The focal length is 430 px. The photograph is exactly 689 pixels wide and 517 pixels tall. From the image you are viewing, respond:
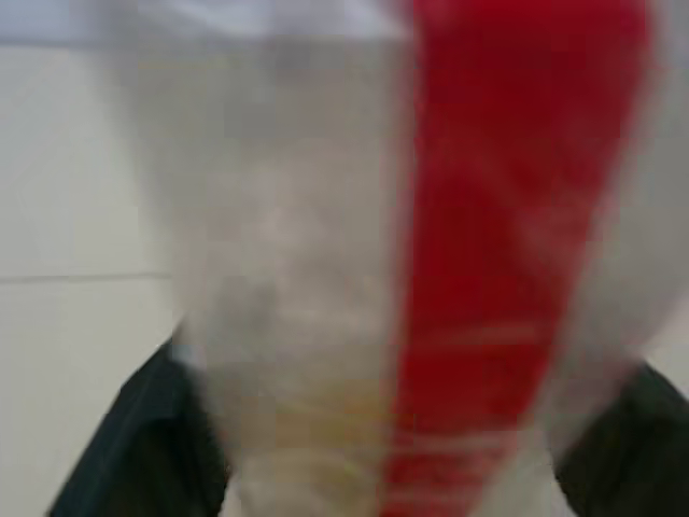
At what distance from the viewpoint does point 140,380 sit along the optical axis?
66mm

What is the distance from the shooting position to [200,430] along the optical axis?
67 millimetres

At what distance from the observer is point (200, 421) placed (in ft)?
0.22

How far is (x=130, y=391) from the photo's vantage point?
64 mm

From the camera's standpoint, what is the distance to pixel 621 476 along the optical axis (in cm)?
7.0
